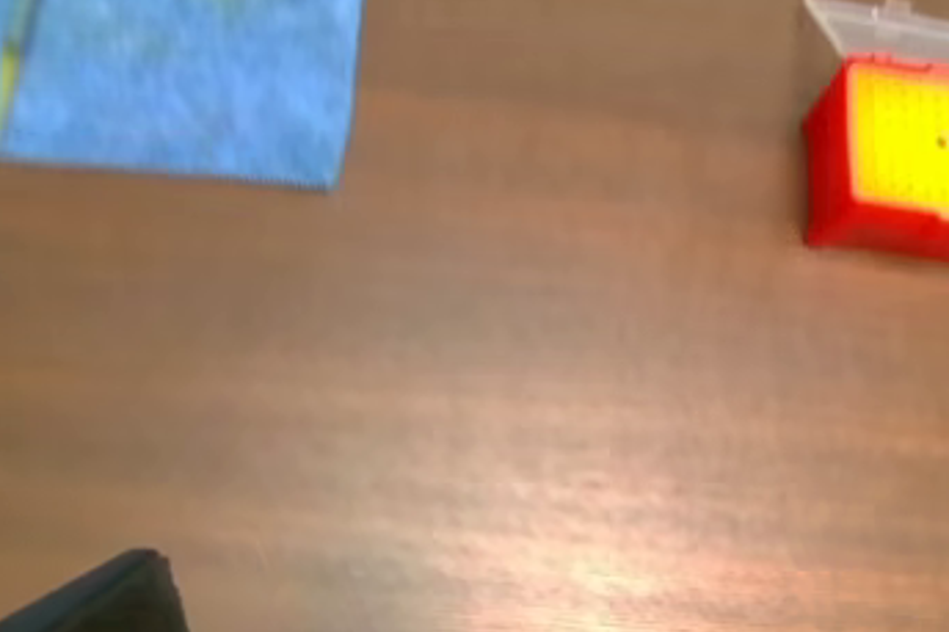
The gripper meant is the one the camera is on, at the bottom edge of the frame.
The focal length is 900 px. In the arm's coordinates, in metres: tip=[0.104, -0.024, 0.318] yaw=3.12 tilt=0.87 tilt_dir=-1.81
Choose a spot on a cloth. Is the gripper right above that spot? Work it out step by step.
Cloth: pixel (188, 70)
Spot straight below the gripper: (452, 617)
Error right in the image: about -0.154 m
Error up in the image: about 0.253 m
Image right, in the arm's axes = (cos(yaw), sin(yaw)) = (cos(3.12), sin(3.12)) = (-1.000, 0.022)
Image up, in the arm's axes = (-sin(yaw), cos(yaw)) = (-0.022, -1.000)
Move = error right * image right + error up * image up = -0.154 * (-1.000, 0.022) + 0.253 * (-0.022, -1.000) = (0.148, -0.256) m
Goal = tip + move = (0.104, -0.024) + (0.148, -0.256) = (0.252, -0.280) m
Length of the move = sqrt(0.148^2 + (-0.256)^2) = 0.296 m
Lined up (within 0.02 m)? 0.296 >= 0.02, so no
